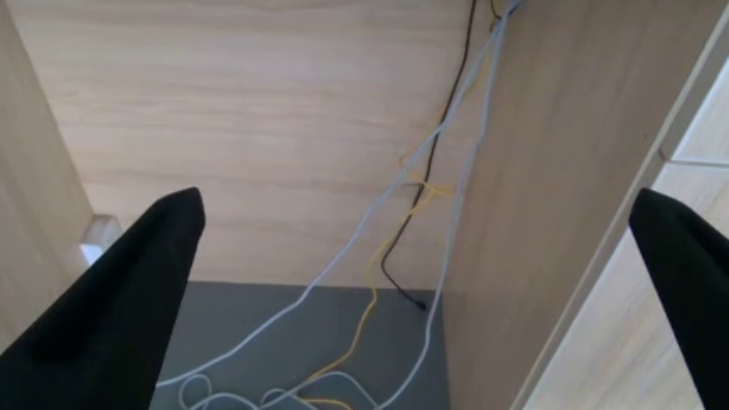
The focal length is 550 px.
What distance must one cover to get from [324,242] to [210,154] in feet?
0.931

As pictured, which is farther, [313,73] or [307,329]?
[307,329]

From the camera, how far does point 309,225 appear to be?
1.098m

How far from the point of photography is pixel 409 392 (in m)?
1.071

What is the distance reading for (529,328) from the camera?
0.634 metres

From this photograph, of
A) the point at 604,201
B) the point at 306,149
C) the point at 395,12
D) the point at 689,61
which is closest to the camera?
the point at 689,61

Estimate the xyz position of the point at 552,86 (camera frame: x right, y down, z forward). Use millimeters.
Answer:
(201, -124, 603)

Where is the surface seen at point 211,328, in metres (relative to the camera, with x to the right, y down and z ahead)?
(-0.306, 0.252, 1.152)

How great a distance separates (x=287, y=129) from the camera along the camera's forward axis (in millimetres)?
945

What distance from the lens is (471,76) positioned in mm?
843

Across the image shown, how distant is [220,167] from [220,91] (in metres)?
0.157

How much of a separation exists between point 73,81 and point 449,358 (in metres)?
0.809

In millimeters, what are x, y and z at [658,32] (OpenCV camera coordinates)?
(209, -121, 402)

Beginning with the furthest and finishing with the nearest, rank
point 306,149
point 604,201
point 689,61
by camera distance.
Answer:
point 306,149 → point 604,201 → point 689,61

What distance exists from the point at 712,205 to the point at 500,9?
44.5 cm

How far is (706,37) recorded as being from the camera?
34.5 cm

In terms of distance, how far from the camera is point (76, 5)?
32.26 inches

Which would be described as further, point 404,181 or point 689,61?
point 404,181

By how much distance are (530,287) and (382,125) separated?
0.397 m

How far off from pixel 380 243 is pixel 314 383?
0.973 ft

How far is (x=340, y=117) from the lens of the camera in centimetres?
92.3

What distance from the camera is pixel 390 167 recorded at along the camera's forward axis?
3.251 feet

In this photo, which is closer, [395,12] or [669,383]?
[669,383]
